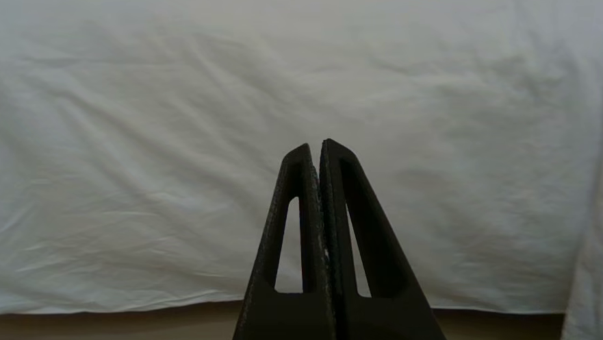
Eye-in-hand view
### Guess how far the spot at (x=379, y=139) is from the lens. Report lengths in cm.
53.0 centimeters

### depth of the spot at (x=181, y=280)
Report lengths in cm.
63.1 centimeters

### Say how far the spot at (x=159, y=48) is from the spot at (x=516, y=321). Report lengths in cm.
79.0 centimeters

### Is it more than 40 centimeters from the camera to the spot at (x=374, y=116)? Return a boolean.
true

